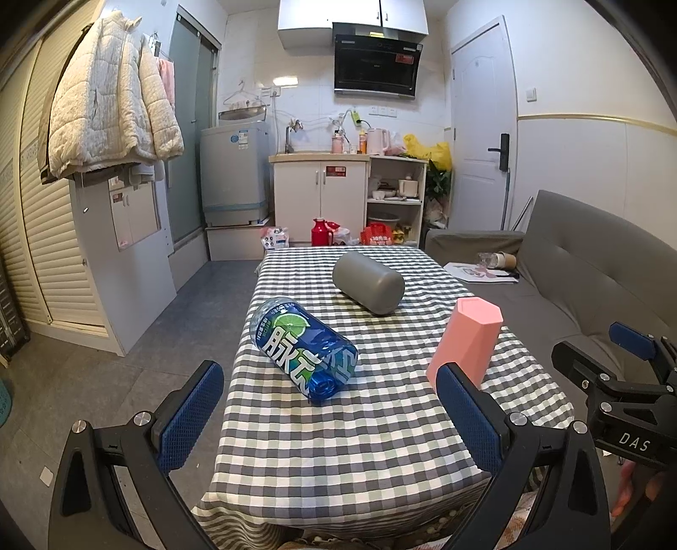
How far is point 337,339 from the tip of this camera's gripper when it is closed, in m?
0.108

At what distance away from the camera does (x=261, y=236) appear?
1.897 metres

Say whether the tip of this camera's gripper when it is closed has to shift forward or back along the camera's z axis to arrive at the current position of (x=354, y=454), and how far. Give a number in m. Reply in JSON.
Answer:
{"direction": "forward", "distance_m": 0.059}

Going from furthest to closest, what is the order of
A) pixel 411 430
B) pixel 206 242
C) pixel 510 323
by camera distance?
pixel 206 242, pixel 510 323, pixel 411 430

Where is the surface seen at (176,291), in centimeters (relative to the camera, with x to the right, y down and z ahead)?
(-100.9, 1.3, 151.1)

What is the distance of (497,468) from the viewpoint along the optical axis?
5.0 centimetres

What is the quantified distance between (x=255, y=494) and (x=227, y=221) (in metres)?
2.000

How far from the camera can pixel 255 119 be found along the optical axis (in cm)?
185.3

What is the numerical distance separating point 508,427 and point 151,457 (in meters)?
0.105

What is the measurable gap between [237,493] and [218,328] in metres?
1.139

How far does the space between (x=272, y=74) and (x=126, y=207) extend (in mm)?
1808

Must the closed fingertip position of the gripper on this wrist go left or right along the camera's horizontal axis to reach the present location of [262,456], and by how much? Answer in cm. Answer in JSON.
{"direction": "left", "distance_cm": 5.6}

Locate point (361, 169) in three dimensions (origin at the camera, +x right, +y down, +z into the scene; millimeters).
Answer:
(243, -904, 1810)

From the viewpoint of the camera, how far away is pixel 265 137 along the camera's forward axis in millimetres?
1791

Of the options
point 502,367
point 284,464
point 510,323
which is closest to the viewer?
point 284,464

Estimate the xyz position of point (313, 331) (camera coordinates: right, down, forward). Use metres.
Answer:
(-0.015, 0.040, 0.245)

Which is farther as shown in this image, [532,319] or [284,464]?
[532,319]

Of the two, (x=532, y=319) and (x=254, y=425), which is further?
(x=532, y=319)

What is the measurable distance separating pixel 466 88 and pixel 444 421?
2.375 metres

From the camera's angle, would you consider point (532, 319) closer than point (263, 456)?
No

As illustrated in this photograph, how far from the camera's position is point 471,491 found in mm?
146

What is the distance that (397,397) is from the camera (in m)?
0.247

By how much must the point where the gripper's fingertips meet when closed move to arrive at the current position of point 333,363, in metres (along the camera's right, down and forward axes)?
(0.004, 0.031, 0.097)

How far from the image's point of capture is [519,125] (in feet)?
3.257

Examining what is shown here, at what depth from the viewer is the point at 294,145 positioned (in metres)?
2.038

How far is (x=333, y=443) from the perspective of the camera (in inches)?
7.88

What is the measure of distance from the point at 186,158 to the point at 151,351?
53.53 inches
